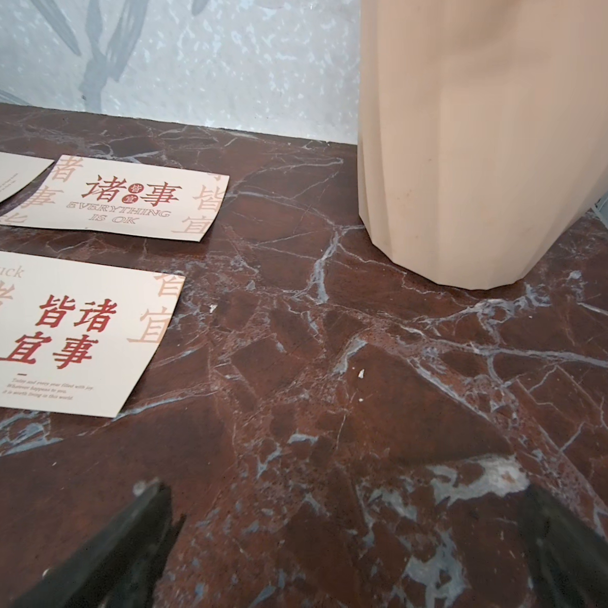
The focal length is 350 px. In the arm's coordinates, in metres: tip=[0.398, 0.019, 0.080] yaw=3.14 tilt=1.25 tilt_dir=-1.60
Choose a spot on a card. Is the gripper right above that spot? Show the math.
Card: at (21, 331)
Going straight down, the gripper lands at: (327, 558)
Offset right in the image ≈ -0.180 m
Offset up in the image ≈ 0.097 m
Image right, in the arm's axes = (cos(yaw), sin(yaw)) = (cos(3.14), sin(3.14)) = (-1.000, 0.002)
Image up, in the arm's axes = (-sin(yaw), cos(yaw)) = (-0.002, -1.000)
Move = offset right × image right + offset up × image up = -0.180 × (-1.000, 0.002) + 0.097 × (-0.002, -1.000) = (0.180, -0.097) m
New position = tip + move = (0.398, 0.019) + (0.180, -0.097) = (0.578, -0.078) m
Length of the move = √(0.180² + (-0.097)²) = 0.204 m
Lined up (within 0.02 m)? 0.204 ≥ 0.02, so no
